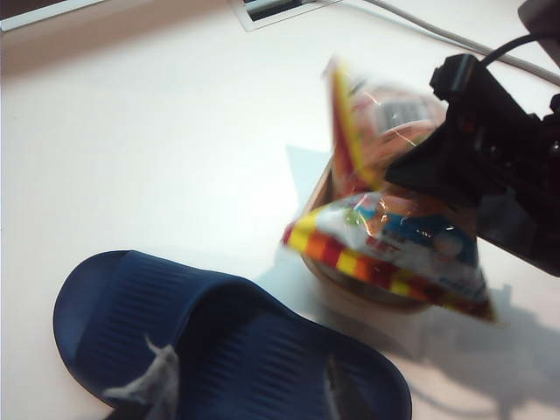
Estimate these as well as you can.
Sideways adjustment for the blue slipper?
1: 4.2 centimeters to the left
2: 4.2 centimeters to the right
1
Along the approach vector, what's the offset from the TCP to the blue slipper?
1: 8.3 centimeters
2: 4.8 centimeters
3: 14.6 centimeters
3
